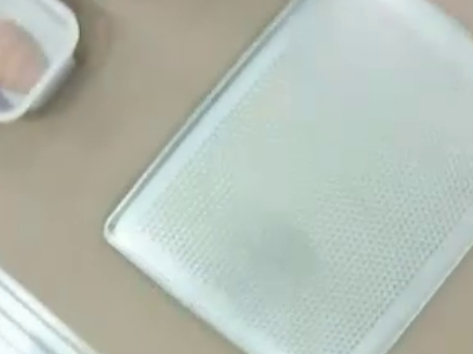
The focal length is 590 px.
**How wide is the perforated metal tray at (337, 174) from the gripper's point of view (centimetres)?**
41.0 cm

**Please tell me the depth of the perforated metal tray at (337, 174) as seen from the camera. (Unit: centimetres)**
59.8 cm

